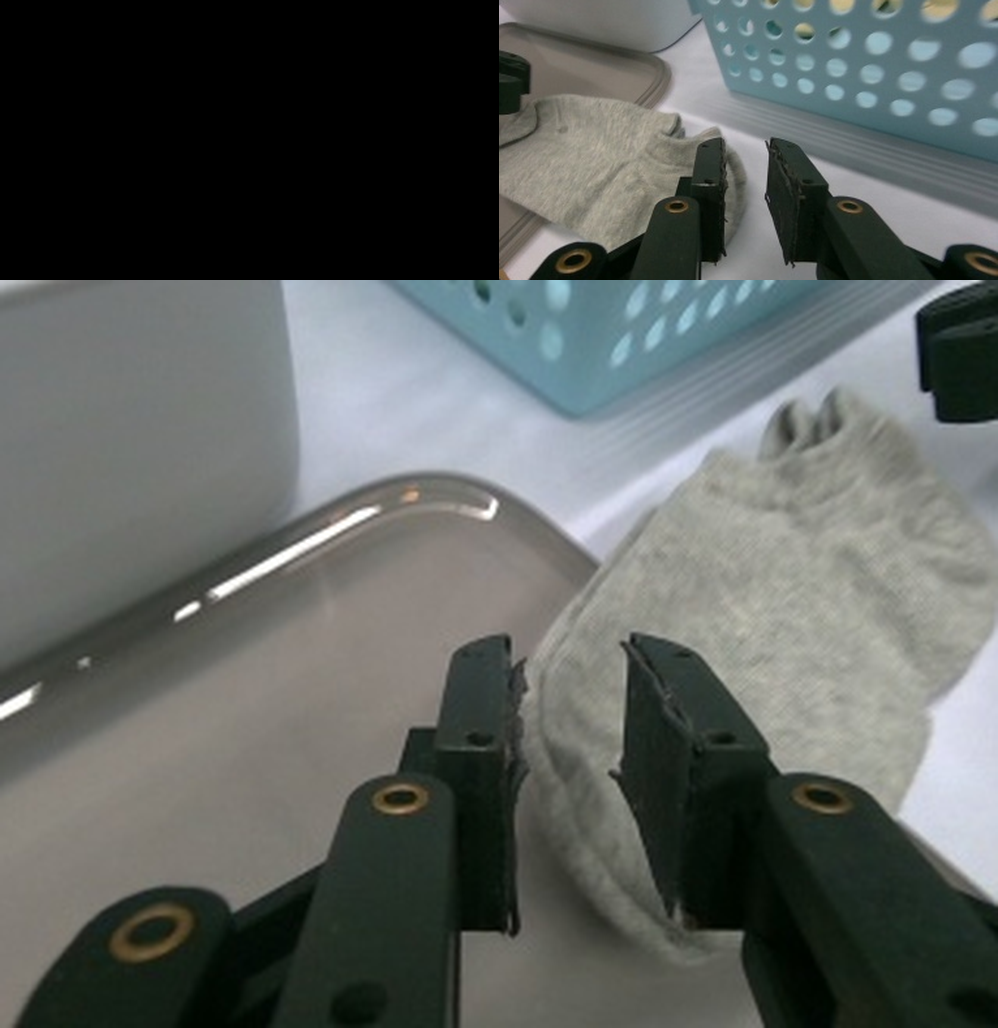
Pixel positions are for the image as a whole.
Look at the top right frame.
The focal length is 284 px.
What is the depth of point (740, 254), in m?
0.124
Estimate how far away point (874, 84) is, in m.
0.123
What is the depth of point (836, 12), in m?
0.108
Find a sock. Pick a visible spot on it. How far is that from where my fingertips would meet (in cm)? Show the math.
Where the fingertips would meet: pixel (743, 160), depth ≈ 11.2 cm
Sock: pixel (594, 163), depth ≈ 16.4 cm
Forward = object depth - fingertip depth = 16.4 - 11.2 = 5.2 cm
Right of the fingertips ≈ -8.2 cm
Down from the fingertips ≈ 0.5 cm
Total distance = √(forward² + right² + down²) = √(5.2² + (-8.2)² + 0.5²) = 9.7 cm
